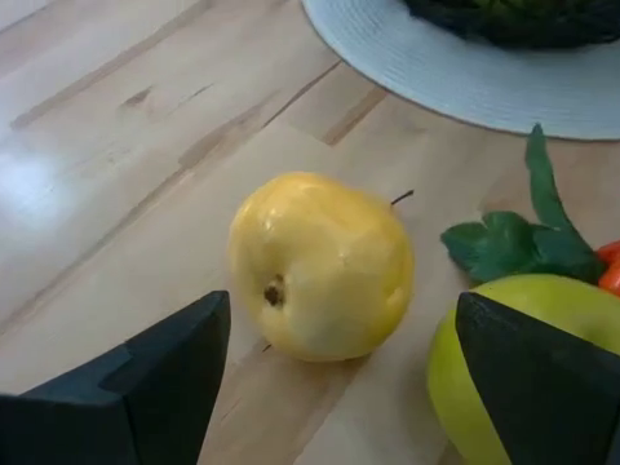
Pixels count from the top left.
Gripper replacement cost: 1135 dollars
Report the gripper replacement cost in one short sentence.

The gripper replacement costs 1135 dollars.

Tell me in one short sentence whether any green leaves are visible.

Yes, there are green leaves on the right side.

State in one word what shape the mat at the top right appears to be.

Round

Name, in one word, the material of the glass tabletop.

Wood

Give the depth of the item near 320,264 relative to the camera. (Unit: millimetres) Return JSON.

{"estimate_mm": 153}

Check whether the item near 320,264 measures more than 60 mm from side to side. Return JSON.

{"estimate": true}

